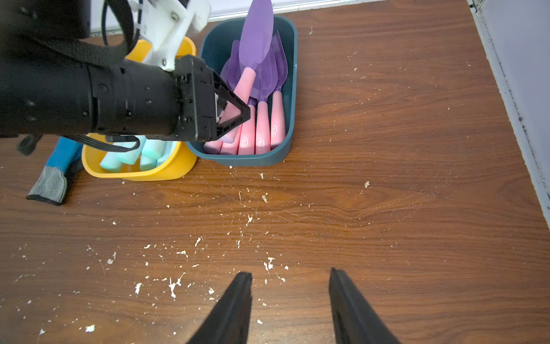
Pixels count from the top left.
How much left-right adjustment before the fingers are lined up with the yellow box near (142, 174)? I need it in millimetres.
The horizontal offset in the image from the tool tip to the yellow box near (142, 174) is 201 millimetres left.
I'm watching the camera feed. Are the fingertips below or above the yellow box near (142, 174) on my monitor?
In the photo, the fingertips are below the yellow box near (142, 174).
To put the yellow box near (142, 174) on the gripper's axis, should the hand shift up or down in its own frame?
For pointing at the yellow box near (142, 174), the required vertical shift in the gripper's frame is down.
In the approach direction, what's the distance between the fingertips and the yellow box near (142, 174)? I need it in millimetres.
Along the gripper's pointing direction, the yellow box near (142, 174) lies ahead of the fingertips by 177 millimetres.
